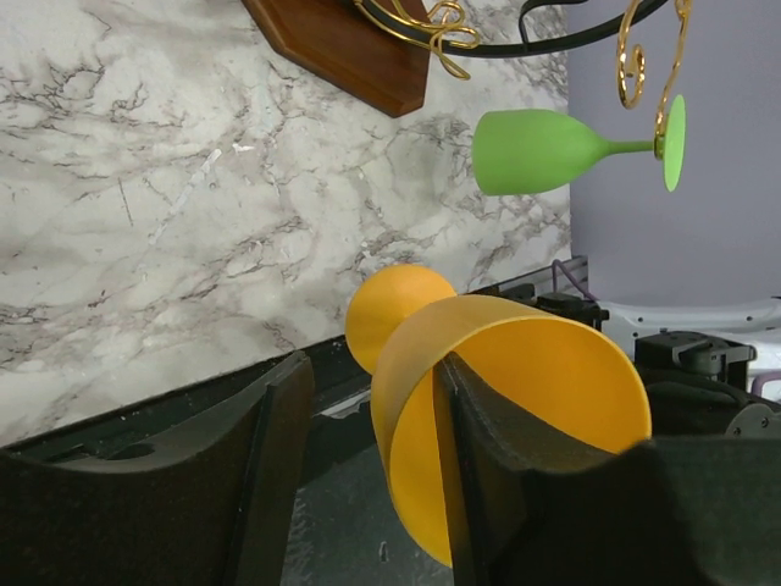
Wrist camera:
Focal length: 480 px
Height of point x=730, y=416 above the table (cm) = 31.4
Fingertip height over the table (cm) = 25.1
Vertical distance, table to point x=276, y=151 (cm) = 0.0
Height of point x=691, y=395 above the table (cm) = 29.0
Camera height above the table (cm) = 35.6
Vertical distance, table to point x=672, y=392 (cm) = 27.9
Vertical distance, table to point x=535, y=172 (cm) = 14.0
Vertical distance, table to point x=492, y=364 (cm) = 25.5
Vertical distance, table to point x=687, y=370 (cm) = 27.4
